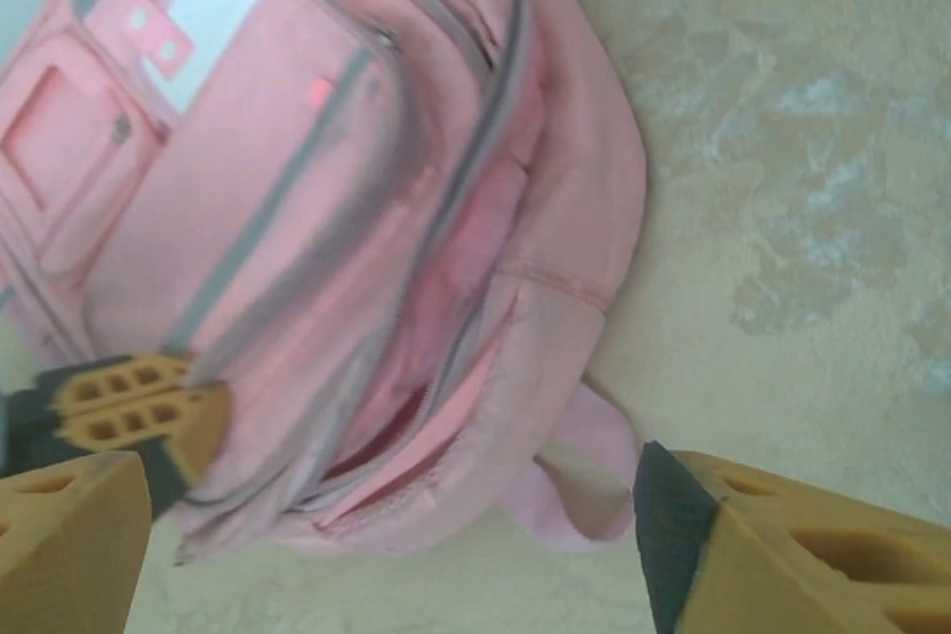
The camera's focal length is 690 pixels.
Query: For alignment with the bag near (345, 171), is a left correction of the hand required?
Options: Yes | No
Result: Yes
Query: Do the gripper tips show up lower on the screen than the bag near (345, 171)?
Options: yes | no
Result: yes
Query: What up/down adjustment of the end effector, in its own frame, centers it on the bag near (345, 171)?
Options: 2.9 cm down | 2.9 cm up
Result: 2.9 cm down
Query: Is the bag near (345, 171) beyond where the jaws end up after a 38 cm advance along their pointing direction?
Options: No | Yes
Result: No
